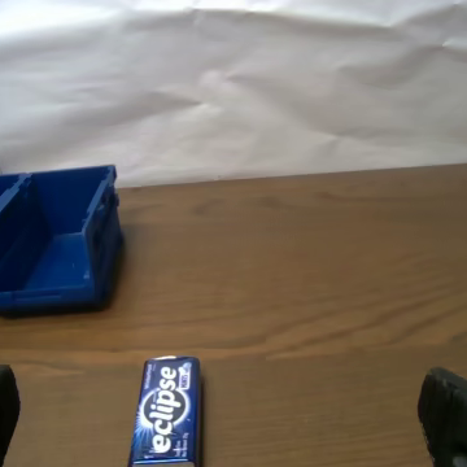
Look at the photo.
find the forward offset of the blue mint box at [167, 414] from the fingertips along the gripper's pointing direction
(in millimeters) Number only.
102
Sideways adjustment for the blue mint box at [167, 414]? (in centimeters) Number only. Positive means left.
3.5
